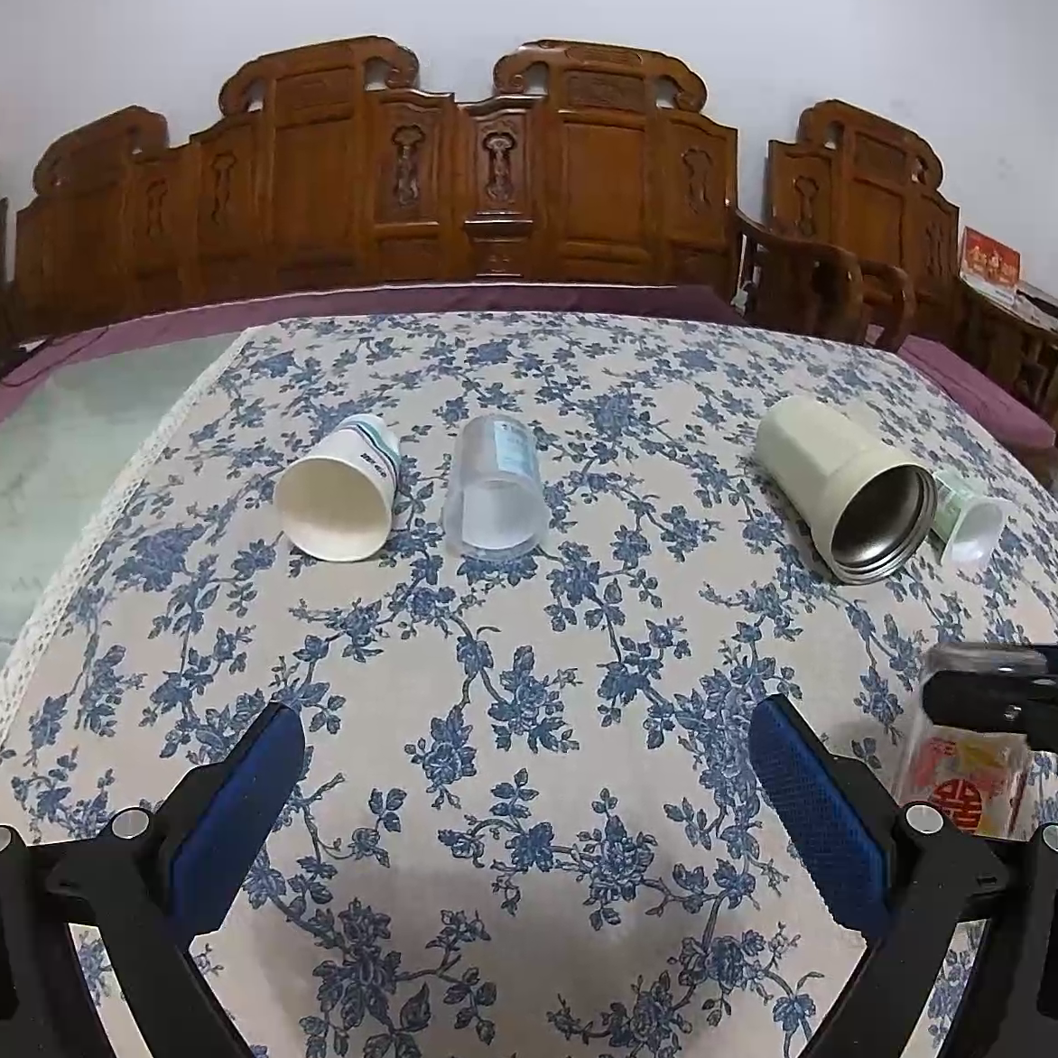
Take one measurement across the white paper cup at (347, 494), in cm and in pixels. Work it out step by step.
Real span ≈ 6.9 cm
Edges: (310, 448), (386, 542)
Span in the image = √((386 - 310)² + (542 - 448)²) = 121 px
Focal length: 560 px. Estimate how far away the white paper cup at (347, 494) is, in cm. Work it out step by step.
Depth = focal length × real span / span in the image = 560 × 6.9 / 121 = 31.9 cm
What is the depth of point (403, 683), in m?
0.26
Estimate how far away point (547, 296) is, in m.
1.09
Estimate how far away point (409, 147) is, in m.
1.05
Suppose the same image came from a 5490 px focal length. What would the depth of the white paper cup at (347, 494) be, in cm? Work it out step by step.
Depth = focal length × real span / span in the image = 5490 × 6.9 / 121 = 313.1 cm
